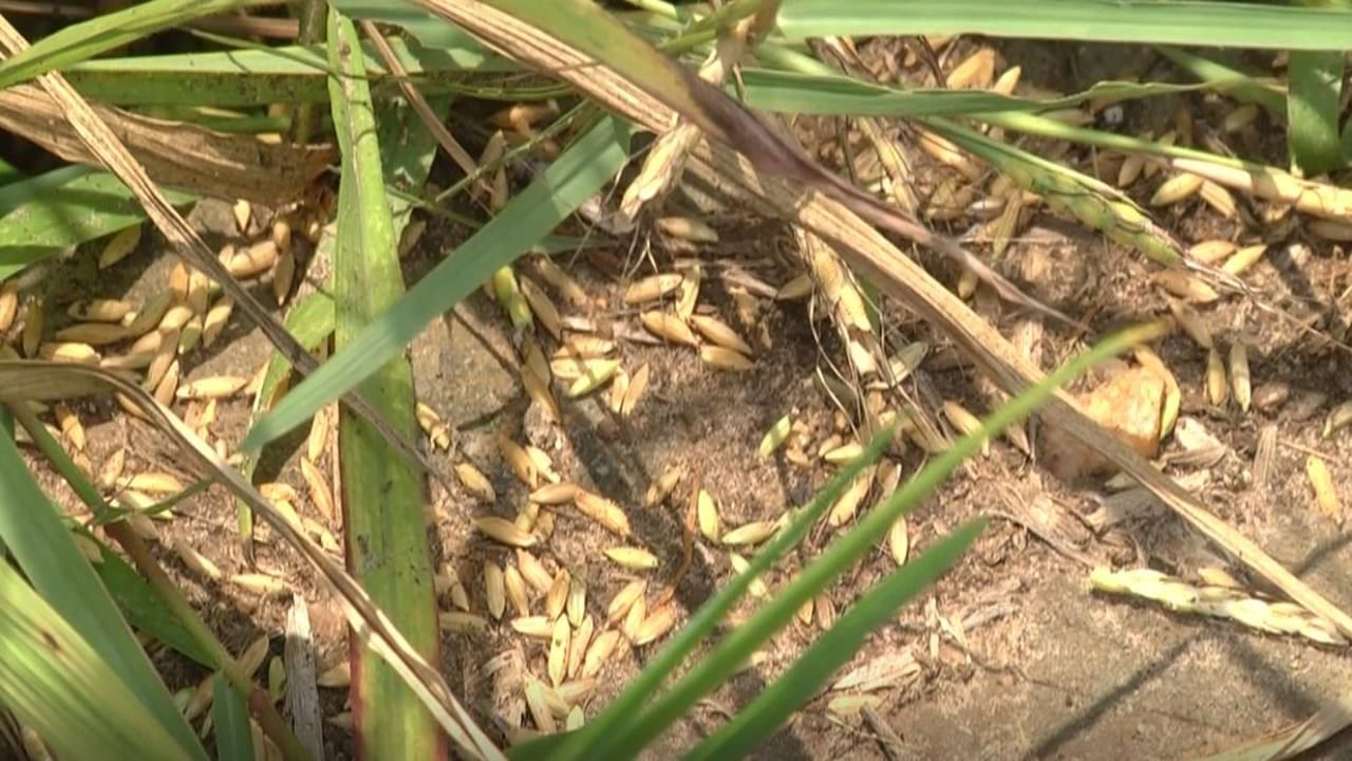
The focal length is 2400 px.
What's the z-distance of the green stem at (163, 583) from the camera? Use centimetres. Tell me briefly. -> About 33.2 centimeters.
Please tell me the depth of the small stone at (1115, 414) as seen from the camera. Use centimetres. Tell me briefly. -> Maybe 35.4 centimeters.
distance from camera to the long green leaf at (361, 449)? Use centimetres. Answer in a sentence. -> The long green leaf at (361, 449) sits about 31.2 centimeters away.
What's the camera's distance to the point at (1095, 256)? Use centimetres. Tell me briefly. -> 36.2 centimeters, roughly.
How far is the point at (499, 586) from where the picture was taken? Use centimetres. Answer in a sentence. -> Its depth is about 34.7 centimeters.
